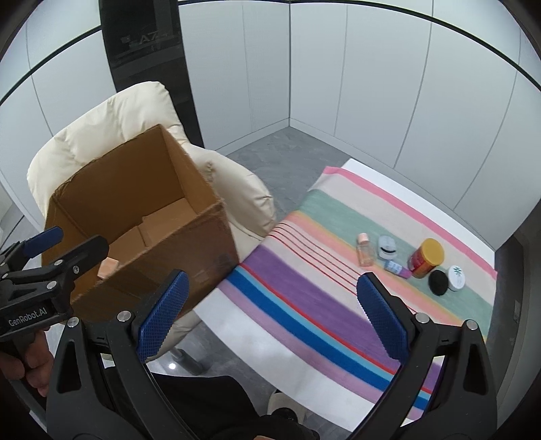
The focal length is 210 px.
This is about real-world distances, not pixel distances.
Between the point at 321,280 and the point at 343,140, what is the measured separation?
121.2cm

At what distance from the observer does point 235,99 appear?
113.3 centimetres

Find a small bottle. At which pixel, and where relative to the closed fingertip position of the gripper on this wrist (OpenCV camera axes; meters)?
(364, 249), offset (0.173, 0.032, 0.229)

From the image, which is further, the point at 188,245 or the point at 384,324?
the point at 188,245

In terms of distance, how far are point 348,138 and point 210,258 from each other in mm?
1274

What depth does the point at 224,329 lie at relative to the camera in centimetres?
28.7

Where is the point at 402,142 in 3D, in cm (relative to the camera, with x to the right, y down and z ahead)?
(74.7, -40.4, 97.1)

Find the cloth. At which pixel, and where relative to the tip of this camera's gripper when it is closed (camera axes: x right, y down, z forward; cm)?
(304, 291), offset (5.4, 9.3, 19.6)

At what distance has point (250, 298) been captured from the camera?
1.047 feet

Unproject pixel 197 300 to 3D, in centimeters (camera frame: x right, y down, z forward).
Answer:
(-13.6, 16.1, 34.4)

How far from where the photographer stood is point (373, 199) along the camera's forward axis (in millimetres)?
451

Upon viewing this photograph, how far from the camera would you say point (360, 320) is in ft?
0.94

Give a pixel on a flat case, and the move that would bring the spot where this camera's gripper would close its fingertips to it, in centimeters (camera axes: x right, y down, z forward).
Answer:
(387, 246), offset (22.2, 2.7, 22.4)

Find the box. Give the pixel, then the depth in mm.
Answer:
(149, 217), 463 mm

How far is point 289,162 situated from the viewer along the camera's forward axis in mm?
1293

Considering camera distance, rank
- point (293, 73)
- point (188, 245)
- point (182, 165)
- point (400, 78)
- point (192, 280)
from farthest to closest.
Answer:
point (293, 73), point (400, 78), point (182, 165), point (192, 280), point (188, 245)

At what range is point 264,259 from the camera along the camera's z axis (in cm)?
36.3

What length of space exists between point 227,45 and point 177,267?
116.6 cm

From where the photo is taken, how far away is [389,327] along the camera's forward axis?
0.07 metres

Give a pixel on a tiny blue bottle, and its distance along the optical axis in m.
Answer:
[396,268], 0.322 m

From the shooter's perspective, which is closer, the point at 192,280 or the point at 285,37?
the point at 192,280

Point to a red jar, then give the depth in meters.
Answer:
[425,258], 0.283 meters

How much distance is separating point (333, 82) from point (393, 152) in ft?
1.86
